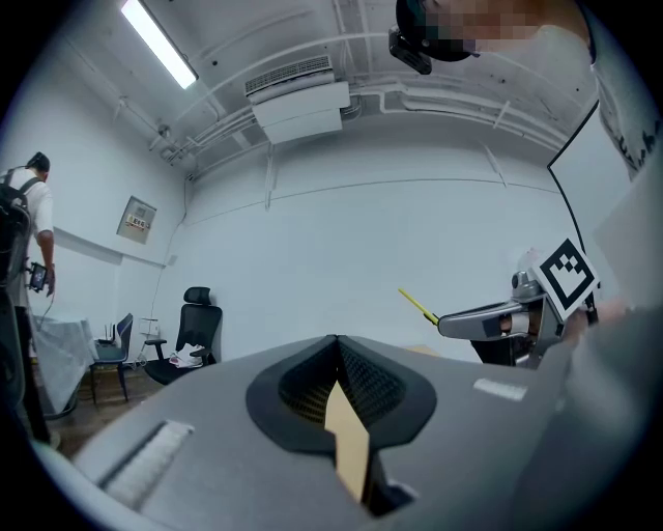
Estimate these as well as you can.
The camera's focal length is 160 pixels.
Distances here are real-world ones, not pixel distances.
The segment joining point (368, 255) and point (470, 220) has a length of 95.5 cm.
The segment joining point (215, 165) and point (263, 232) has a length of 165.0 cm.
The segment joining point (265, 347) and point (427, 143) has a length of 257.7 cm.
